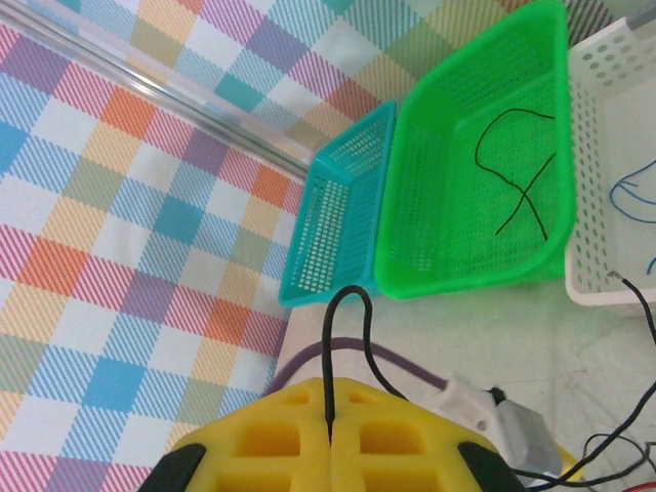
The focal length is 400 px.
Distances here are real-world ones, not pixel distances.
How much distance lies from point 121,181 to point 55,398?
0.421 meters

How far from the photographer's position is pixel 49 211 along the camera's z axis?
743 mm

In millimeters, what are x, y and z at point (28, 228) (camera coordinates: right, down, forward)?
(-533, -35, 721)

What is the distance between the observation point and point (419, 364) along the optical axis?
0.554 m

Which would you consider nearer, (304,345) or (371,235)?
(371,235)

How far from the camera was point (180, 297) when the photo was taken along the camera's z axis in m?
0.849

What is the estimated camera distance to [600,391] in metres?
0.367

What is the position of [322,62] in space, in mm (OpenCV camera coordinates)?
(-1, -324, 701)

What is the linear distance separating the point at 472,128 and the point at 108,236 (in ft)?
2.294

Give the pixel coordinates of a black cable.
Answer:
(328,354)

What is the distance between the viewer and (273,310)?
962 mm

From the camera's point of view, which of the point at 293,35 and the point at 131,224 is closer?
the point at 293,35

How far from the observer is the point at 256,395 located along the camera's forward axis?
0.908 metres

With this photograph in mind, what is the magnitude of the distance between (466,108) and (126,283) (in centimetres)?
70.5

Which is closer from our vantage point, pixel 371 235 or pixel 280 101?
pixel 371 235

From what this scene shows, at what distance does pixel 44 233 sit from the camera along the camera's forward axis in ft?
2.406

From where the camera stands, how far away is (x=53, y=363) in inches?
28.02

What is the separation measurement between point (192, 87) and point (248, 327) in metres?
0.539
